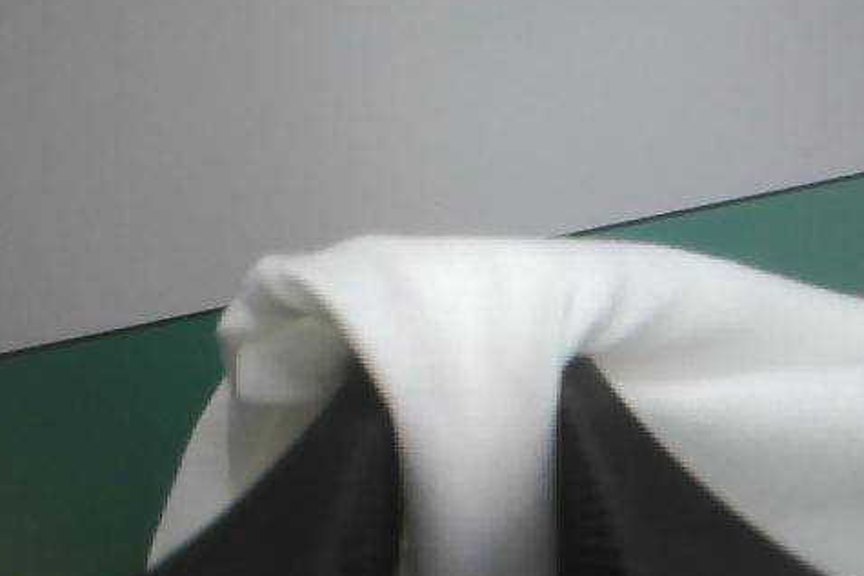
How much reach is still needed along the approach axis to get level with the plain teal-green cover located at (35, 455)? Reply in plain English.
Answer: The forward distance from the fingertips along the gripper's pointing direction to the plain teal-green cover located at (35, 455) is 5.0 in.
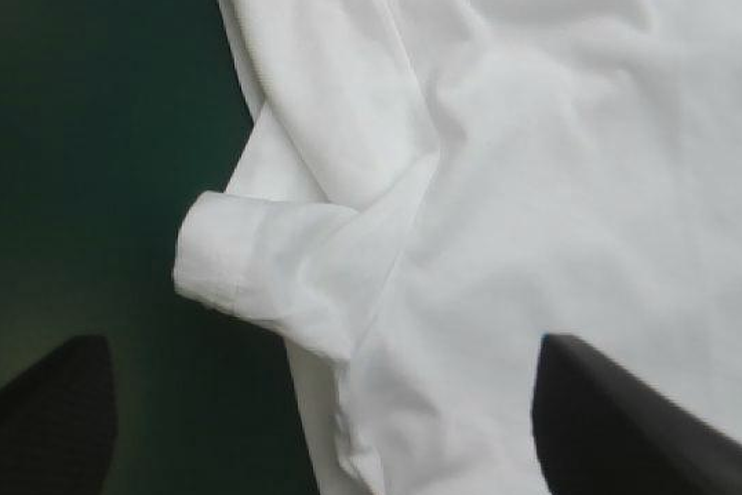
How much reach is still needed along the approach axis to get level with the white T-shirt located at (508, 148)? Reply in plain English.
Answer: The forward distance from the fingertips along the gripper's pointing direction to the white T-shirt located at (508, 148) is 6.7 in.
